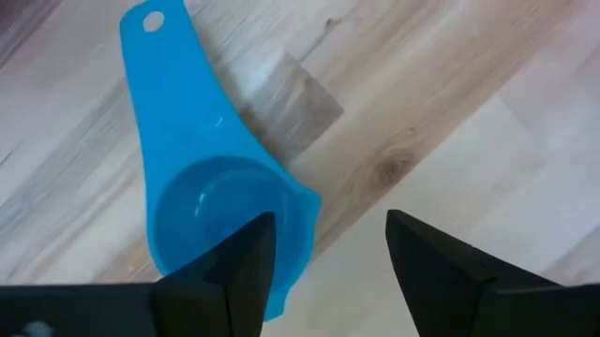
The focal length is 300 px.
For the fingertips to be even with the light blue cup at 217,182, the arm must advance 3.9 centimeters.
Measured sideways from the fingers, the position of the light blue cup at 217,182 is 5.1 centimeters left.
